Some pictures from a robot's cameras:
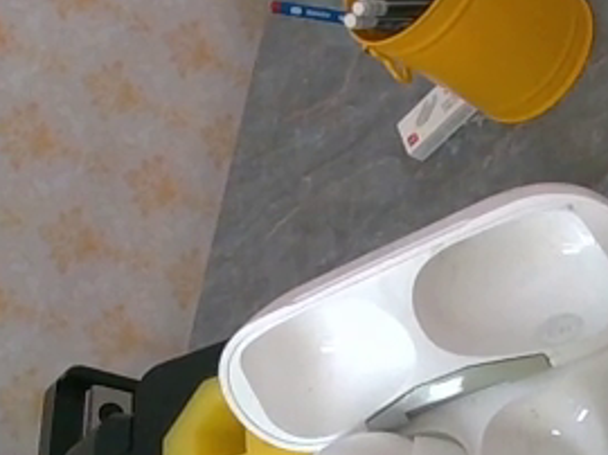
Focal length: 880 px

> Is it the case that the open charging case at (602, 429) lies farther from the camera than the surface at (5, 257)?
No.
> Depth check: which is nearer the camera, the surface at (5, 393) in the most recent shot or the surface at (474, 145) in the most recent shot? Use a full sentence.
Of the surface at (5, 393) in the most recent shot and the surface at (474, 145) in the most recent shot, the lower depth value goes to the surface at (474, 145) in the most recent shot.
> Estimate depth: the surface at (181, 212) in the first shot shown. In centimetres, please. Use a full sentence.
Looking through the camera, the surface at (181, 212) in the first shot shown is about 85.7 cm away.
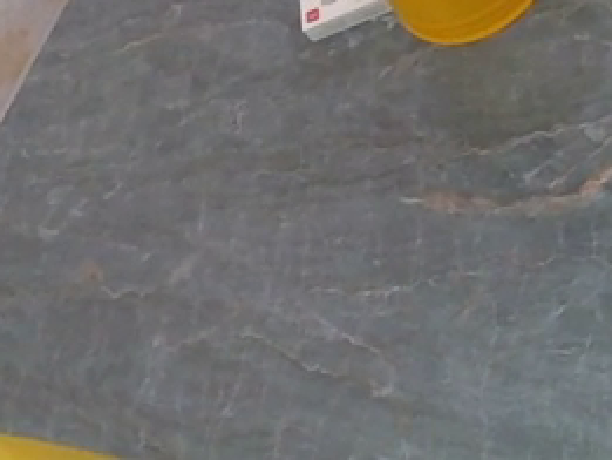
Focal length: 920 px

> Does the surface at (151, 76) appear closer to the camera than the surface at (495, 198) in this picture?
No.
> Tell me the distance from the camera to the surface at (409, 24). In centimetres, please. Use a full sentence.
Measured from the camera, the surface at (409, 24) is 52.0 cm away.
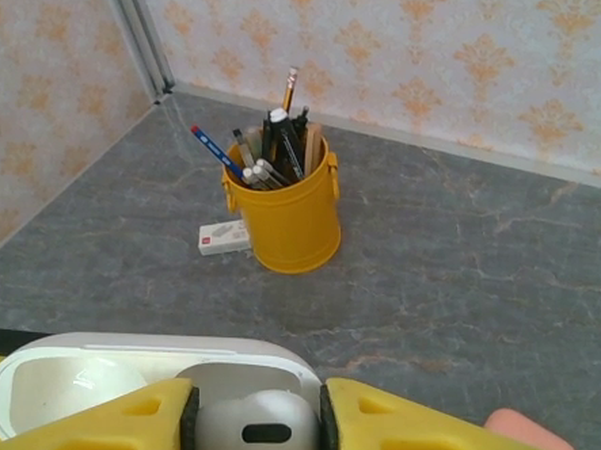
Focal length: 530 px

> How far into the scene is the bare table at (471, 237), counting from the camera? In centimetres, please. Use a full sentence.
The camera's distance to the bare table at (471, 237) comes out to 52.3 cm.
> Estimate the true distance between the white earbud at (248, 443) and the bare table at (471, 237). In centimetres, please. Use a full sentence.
The vector from the white earbud at (248, 443) to the bare table at (471, 237) has a length of 47.2 cm.
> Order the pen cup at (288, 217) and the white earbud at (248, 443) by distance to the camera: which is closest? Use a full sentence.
Between the pen cup at (288, 217) and the white earbud at (248, 443), the lens is nearest to the white earbud.
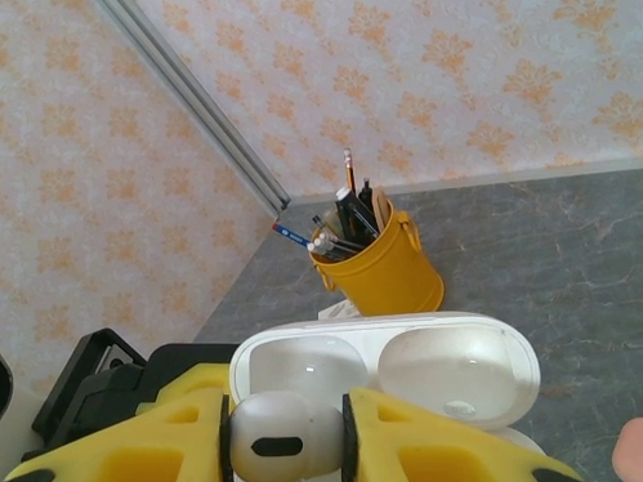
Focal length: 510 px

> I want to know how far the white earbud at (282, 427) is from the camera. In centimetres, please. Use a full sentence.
The white earbud at (282, 427) appears at a camera distance of 8.2 cm.
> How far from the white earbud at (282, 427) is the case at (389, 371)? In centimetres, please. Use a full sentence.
distance from the case at (389, 371) to the white earbud at (282, 427) is roughly 2.7 cm
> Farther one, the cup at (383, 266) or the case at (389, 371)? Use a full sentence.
In this photo, of the cup at (383, 266) and the case at (389, 371), the more distant one is the cup.
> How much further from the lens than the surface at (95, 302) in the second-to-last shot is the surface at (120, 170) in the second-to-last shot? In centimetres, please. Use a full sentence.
The depth of the surface at (120, 170) in the second-to-last shot exceeds that of the surface at (95, 302) in the second-to-last shot by 14.5 cm.
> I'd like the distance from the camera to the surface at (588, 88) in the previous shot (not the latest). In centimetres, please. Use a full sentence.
The distance from the camera to the surface at (588, 88) in the previous shot (not the latest) is 51.8 cm.
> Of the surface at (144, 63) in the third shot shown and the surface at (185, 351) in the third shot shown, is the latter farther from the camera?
No.
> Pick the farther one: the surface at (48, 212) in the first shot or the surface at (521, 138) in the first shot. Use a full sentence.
Of the surface at (48, 212) in the first shot and the surface at (521, 138) in the first shot, the one sitting further away is the surface at (48, 212) in the first shot.
